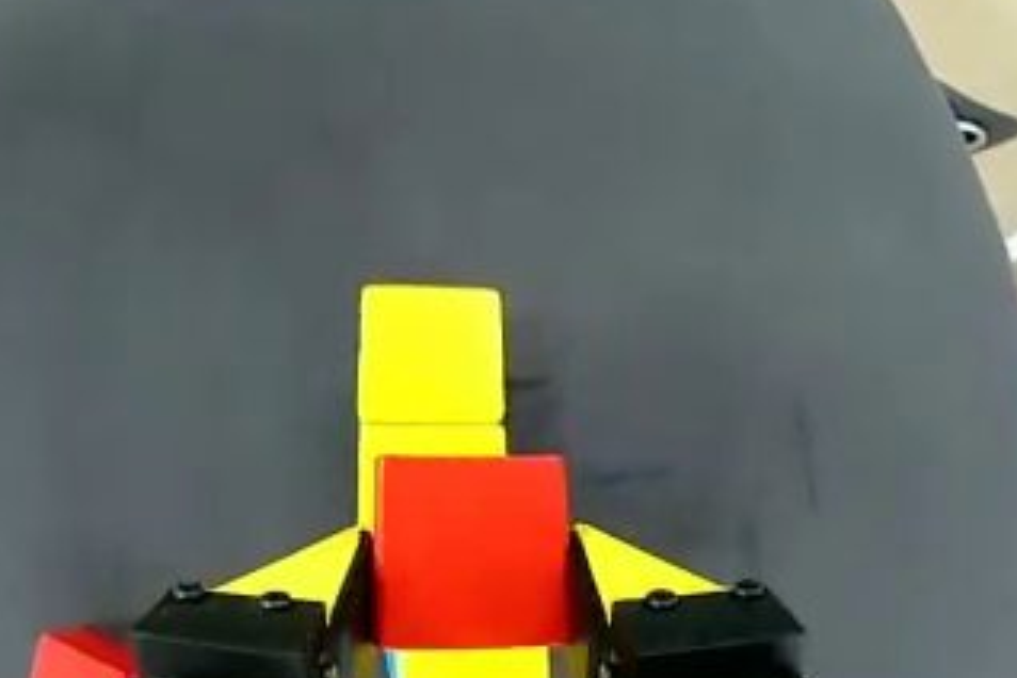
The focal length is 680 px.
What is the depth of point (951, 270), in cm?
27.8
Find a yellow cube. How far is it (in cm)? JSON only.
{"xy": [426, 337], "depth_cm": 14.0}
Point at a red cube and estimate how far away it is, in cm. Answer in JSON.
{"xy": [468, 529], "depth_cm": 11.0}
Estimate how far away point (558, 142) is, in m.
0.275
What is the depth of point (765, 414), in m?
0.236
